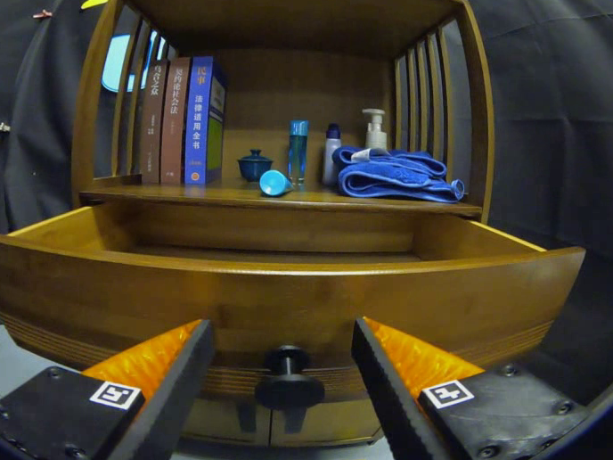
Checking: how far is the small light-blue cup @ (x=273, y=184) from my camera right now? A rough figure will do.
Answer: I'd say 35 cm.
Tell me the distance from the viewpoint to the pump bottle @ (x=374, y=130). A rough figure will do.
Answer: I'd estimate 56 cm.
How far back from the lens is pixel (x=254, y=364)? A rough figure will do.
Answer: Close to 17 cm.
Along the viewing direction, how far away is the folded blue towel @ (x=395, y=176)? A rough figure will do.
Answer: Its depth is about 37 cm.
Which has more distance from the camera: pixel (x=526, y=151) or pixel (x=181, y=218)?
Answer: Pixel (x=526, y=151) is further.
